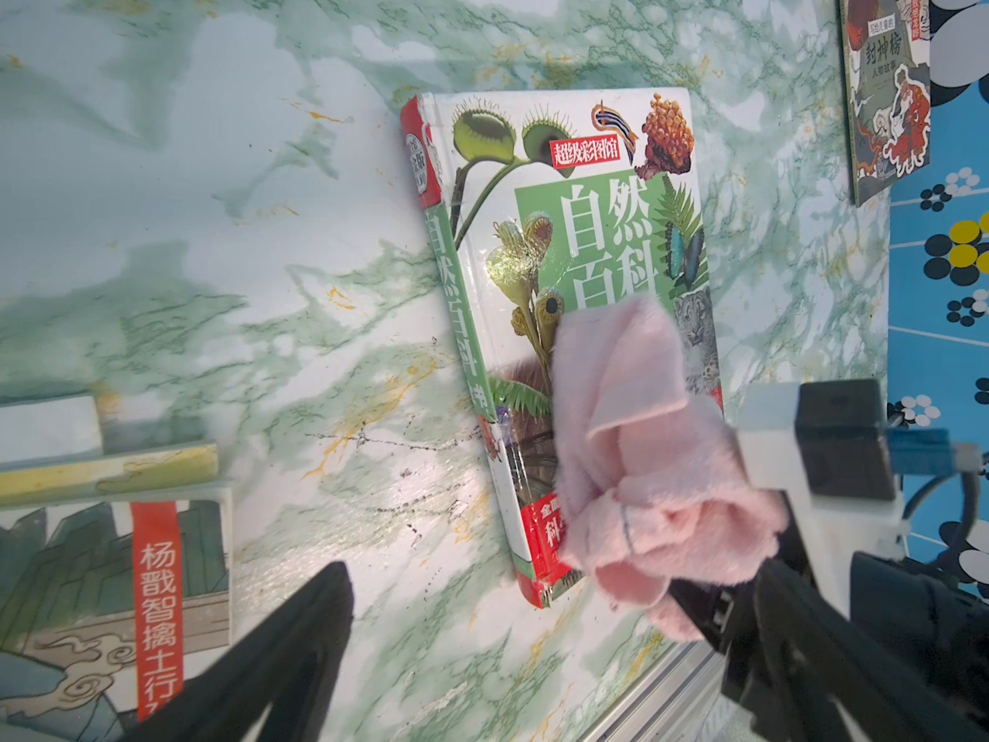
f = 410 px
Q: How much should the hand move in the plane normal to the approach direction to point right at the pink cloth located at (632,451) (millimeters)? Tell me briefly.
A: Move 39 millimeters to the right and 36 millimeters down.
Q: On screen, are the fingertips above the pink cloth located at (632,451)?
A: No.
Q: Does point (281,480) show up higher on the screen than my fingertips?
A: Yes.
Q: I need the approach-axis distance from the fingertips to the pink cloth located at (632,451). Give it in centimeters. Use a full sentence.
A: The axial distance from the jaws to the pink cloth located at (632,451) is 8.7 centimeters.
